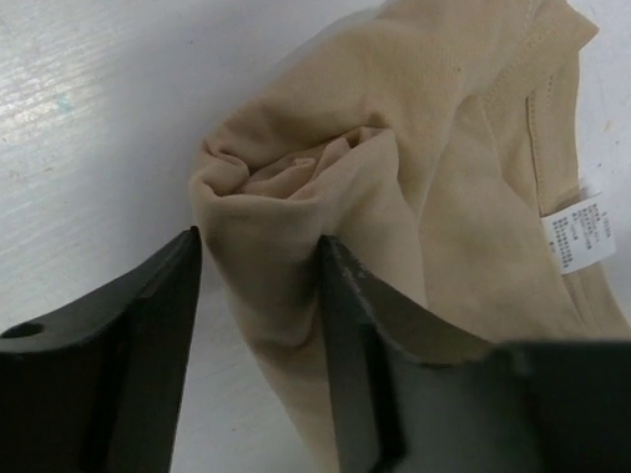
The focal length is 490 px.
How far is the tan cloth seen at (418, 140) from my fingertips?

7cm

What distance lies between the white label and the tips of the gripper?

17cm

